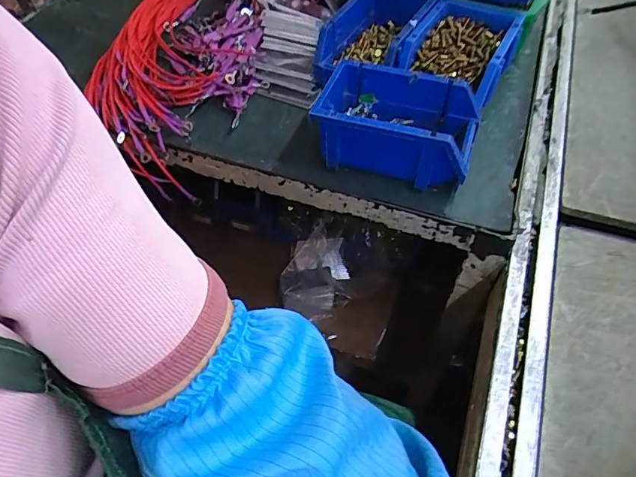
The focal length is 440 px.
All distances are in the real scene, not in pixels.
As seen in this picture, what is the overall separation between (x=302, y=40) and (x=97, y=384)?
1.663 ft

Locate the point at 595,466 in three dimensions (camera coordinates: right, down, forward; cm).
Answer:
(20.5, 16.8, 32.1)

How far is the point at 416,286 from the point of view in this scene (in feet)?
2.811

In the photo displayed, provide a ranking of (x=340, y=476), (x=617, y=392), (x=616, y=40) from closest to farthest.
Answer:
(x=340, y=476)
(x=617, y=392)
(x=616, y=40)

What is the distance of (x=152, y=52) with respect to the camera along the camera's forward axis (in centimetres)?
59.5

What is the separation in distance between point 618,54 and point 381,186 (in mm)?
468

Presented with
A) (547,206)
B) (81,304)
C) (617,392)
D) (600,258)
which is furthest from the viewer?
(547,206)

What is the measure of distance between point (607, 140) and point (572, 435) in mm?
360

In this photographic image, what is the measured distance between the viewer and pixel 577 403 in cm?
34.8

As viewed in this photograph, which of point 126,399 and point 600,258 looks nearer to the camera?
point 126,399

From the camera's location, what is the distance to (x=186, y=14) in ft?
2.240

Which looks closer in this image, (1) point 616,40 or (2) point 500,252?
(2) point 500,252

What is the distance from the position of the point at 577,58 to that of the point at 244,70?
0.487 metres

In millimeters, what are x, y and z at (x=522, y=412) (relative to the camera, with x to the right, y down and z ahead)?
(163, 139, 349)

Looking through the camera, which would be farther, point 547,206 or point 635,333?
point 547,206

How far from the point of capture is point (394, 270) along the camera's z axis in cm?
86.6

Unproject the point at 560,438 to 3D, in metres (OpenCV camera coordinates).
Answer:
(0.185, 0.152, 0.333)

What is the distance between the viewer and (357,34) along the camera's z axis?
1.985ft

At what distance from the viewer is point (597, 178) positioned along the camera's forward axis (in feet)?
1.622

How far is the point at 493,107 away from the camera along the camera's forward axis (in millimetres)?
559

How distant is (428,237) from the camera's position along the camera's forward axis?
0.465 metres

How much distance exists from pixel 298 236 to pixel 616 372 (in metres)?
0.603

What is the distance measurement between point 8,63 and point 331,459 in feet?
0.620
